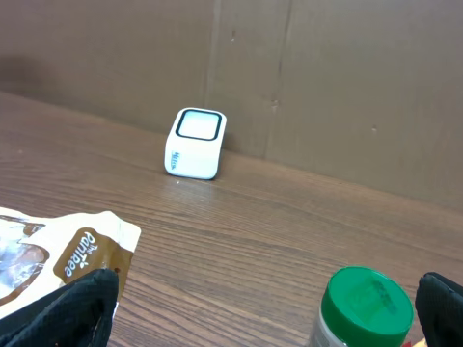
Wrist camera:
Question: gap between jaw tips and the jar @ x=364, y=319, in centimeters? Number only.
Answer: 15

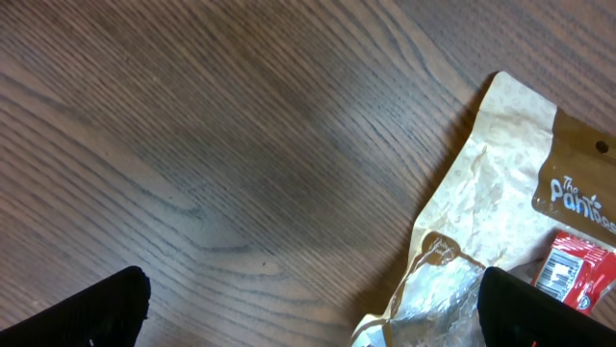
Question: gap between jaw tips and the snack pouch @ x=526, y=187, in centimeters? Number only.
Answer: 14

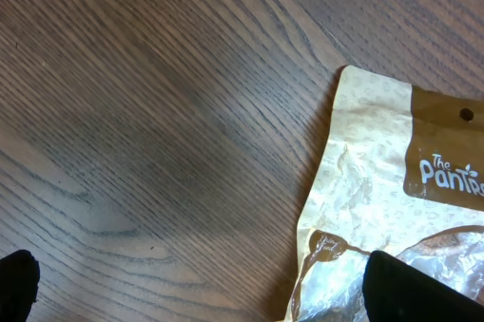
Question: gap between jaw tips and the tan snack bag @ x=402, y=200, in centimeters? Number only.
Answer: 17

